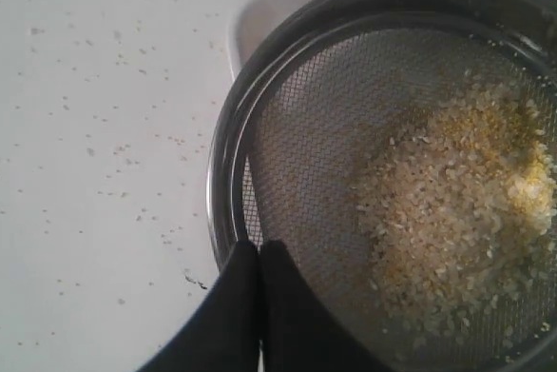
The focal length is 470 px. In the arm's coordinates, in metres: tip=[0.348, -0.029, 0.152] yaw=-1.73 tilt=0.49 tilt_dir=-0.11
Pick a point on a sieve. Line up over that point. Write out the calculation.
Sieve: pixel (393, 41)
Spot straight below the gripper: (260, 242)
Error right in the image ≈ 0.074 m
Error up in the image ≈ 0.113 m
Image right, in the arm's axes = (cos(yaw), sin(yaw)) = (cos(-1.73), sin(-1.73)) = (-0.159, -0.987)
Image up, in the arm's axes = (-sin(yaw), cos(yaw)) = (0.987, -0.159)
Move = error right · image right + error up · image up = 0.074 · (-0.159, -0.987) + 0.113 · (0.987, -0.159) = (0.100, -0.091) m
Goal = tip + move = (0.348, -0.029) + (0.100, -0.091) = (0.448, -0.120) m
Length of the move = √(0.100² + (-0.091)²) = 0.135 m
Lined up before moving (within 0.02 m)? 0.135 ≥ 0.02, so no
